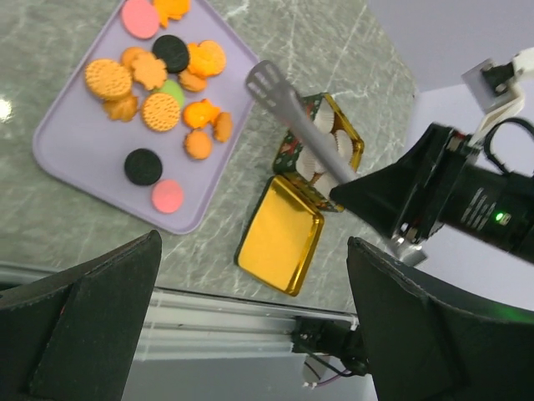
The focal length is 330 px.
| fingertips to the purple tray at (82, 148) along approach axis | 19.3 centimetres |
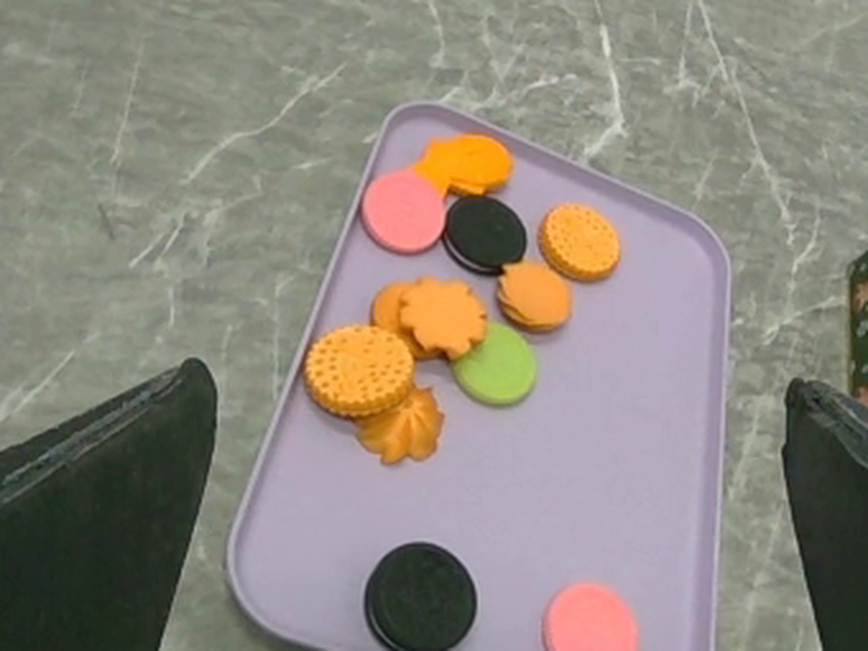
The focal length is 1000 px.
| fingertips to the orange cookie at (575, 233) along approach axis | 29.2 centimetres |
